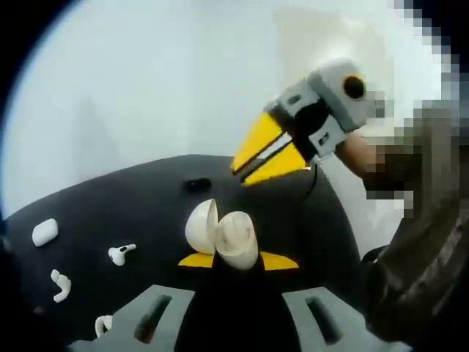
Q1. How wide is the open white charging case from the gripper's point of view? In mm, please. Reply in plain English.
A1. Just about 27 millimetres.

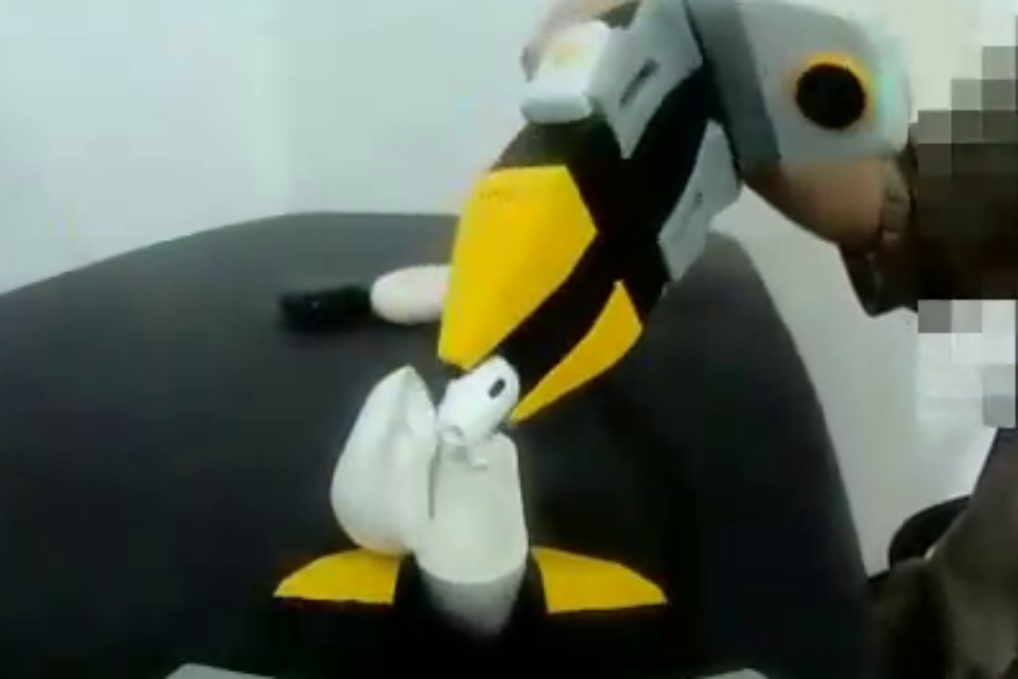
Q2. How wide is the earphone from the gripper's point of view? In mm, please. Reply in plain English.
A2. Just about 14 millimetres.

